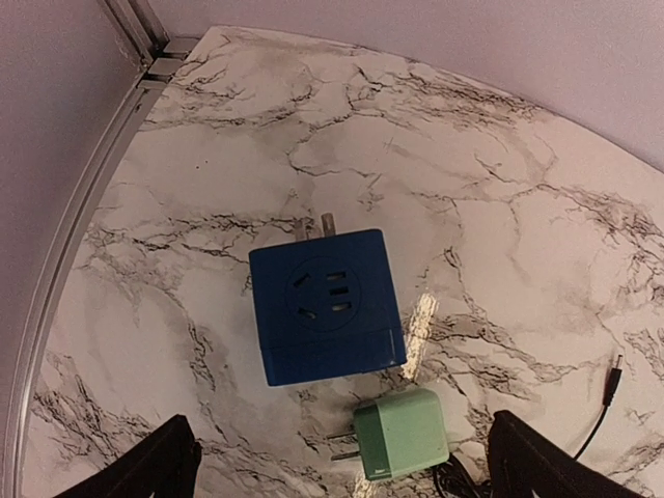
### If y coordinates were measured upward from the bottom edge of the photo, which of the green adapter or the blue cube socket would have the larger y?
the blue cube socket

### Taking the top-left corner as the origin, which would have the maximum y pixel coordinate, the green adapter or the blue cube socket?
the green adapter

